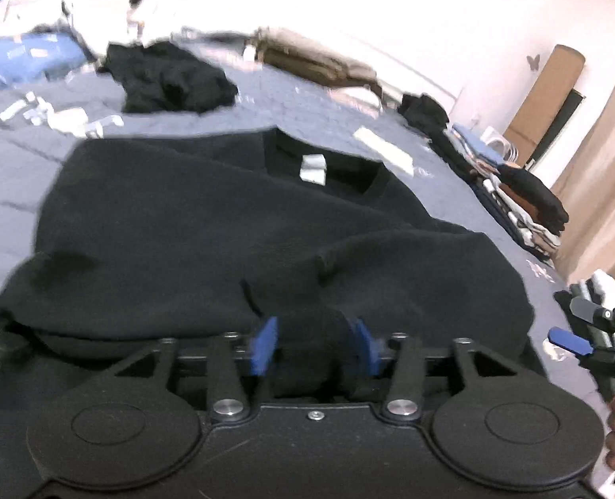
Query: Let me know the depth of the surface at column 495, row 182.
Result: 881 mm
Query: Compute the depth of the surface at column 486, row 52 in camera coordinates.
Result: 1346 mm
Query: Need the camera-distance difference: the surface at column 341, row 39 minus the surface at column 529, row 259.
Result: 604 mm
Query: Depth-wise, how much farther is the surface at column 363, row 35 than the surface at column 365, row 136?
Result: 481 mm
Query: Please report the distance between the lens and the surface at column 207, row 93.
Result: 429 mm
